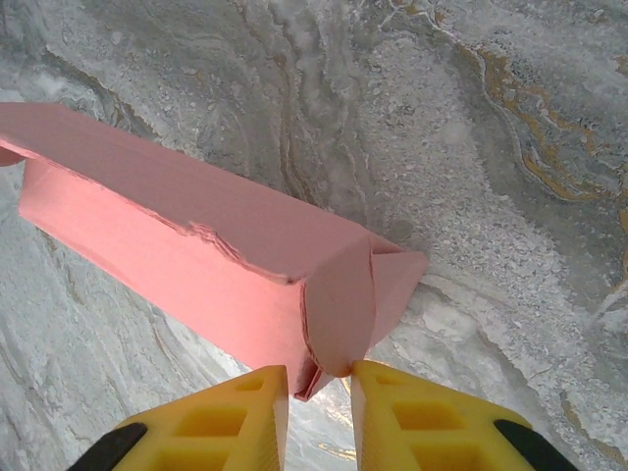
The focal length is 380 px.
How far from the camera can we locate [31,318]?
1.045 ft

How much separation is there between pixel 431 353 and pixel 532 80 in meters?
0.14

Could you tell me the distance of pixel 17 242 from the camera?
0.33 metres

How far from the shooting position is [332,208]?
21.3 centimetres

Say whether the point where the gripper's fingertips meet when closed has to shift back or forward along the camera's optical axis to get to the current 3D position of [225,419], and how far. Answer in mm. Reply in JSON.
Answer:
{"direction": "back", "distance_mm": 21}

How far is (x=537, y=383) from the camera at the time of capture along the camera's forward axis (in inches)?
6.66

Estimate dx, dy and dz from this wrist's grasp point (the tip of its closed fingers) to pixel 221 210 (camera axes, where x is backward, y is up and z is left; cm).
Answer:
(-0.5, 4.2, 2.5)

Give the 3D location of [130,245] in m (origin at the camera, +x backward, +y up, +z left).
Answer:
(-0.126, -0.003, 0.061)

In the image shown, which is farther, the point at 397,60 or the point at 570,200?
the point at 397,60

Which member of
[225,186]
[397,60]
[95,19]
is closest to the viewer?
[225,186]

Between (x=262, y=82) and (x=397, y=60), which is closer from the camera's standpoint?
(x=397, y=60)

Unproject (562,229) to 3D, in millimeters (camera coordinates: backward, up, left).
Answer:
(-168, 3, -109)

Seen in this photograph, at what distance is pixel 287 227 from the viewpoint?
0.10 meters

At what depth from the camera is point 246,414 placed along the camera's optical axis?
6.8 centimetres

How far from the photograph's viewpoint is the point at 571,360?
6.48 inches

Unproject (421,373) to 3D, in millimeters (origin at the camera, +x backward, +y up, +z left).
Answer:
(-190, -68, -53)

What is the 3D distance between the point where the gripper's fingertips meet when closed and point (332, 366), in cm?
0.5

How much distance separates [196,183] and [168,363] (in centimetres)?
18.7

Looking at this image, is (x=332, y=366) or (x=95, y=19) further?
(x=95, y=19)

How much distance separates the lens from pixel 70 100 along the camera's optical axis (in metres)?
0.31

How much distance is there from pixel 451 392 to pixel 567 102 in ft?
0.51

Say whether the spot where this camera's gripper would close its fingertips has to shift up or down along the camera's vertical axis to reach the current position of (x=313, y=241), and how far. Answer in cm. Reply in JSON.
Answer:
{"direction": "up", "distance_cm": 3.4}

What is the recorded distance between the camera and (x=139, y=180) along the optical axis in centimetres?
10.8

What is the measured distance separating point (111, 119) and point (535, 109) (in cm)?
28.2

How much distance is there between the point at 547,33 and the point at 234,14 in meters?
0.18

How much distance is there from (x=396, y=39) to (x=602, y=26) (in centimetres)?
9.0

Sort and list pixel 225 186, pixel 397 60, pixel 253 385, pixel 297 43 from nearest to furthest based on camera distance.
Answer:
1. pixel 253 385
2. pixel 225 186
3. pixel 397 60
4. pixel 297 43
